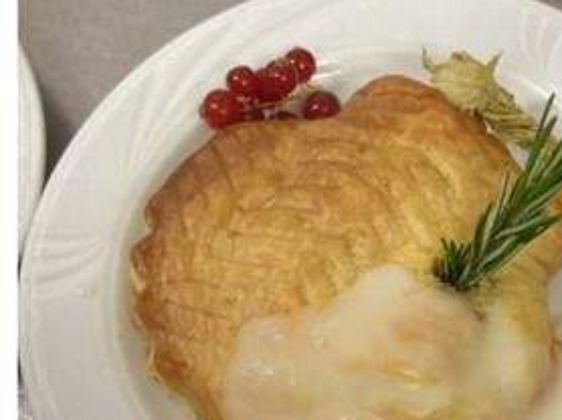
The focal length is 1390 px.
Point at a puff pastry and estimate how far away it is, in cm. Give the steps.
Location: (318, 227)
Edges: (136, 291), (512, 162)
Span in the image = sqrt((512 - 136)**2 + (291 - 162)**2) = 398 px
Real span ~ 14.8 cm
Distance from the camera = focal length * real span / span in the image = 1390 * 14.8 / 398 = 51.7 cm
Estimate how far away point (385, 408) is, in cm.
48.8
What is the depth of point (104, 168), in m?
0.543
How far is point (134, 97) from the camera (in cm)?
55.6
